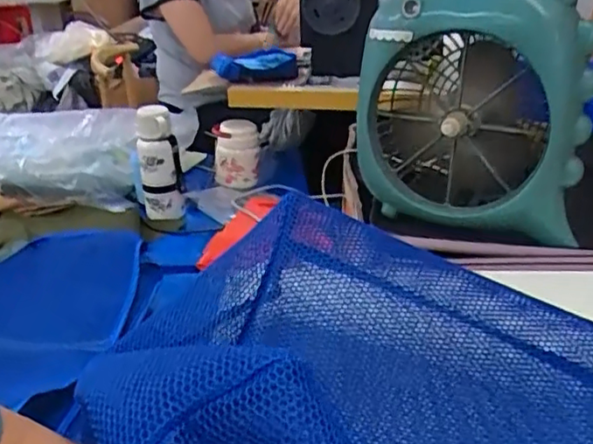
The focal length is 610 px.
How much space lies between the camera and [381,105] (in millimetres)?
761

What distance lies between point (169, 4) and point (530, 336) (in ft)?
4.85

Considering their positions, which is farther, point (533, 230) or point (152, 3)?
point (152, 3)

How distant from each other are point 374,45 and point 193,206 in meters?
0.68

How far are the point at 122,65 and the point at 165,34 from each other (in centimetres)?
53.9

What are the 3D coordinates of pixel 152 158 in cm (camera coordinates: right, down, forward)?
(-27.9, -12.3, 117.8)

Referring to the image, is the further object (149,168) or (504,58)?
(149,168)

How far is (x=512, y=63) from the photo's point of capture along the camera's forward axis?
743 mm

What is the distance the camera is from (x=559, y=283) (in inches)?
23.88

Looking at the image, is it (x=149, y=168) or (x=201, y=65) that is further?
(x=201, y=65)

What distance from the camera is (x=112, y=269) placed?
0.92 meters

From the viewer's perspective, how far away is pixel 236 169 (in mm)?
1332

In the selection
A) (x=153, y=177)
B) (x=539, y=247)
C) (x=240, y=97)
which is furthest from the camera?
(x=240, y=97)

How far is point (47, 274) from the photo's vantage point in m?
1.00

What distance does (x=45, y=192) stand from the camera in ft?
4.00

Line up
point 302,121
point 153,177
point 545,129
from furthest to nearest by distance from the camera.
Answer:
point 302,121 > point 153,177 > point 545,129

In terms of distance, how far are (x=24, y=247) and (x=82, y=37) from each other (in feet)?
6.01

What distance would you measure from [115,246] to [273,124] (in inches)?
33.35

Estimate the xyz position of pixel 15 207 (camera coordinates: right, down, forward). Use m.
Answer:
(-0.569, -0.029, 1.229)

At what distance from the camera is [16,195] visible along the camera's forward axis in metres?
1.22

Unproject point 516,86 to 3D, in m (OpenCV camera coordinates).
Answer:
(0.238, -0.146, 0.657)

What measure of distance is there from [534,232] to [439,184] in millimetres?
157

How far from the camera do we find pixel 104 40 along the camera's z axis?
2.58 metres
